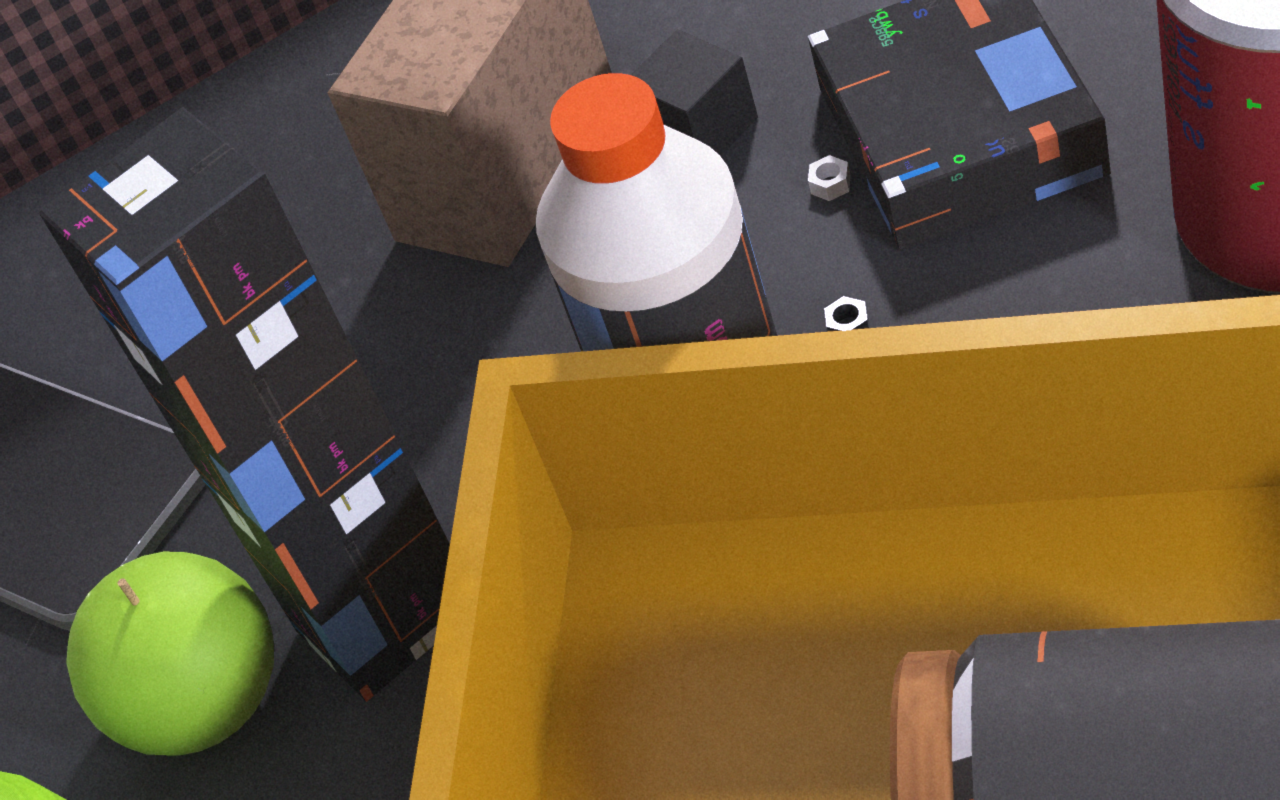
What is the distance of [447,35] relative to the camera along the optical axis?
30.67 inches

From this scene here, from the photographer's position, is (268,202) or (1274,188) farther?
(1274,188)

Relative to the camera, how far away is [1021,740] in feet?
1.830

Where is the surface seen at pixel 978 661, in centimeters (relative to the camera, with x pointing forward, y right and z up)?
(57.8, 8.2, -6.3)

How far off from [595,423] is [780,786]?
0.379 feet

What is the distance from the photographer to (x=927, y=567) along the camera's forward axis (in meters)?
0.695

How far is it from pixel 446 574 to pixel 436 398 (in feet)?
0.491

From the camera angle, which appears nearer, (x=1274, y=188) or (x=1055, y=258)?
(x=1274, y=188)

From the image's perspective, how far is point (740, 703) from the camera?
681 millimetres

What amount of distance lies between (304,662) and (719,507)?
0.135 metres

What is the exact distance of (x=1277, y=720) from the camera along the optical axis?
0.546 metres

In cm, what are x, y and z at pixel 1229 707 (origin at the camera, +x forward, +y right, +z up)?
(55.1, 13.5, -7.1)

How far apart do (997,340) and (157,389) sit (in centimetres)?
22.4

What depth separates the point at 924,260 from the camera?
0.772 meters

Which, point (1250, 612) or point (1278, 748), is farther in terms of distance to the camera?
point (1250, 612)

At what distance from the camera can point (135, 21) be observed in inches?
38.36

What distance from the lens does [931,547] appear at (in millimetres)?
699
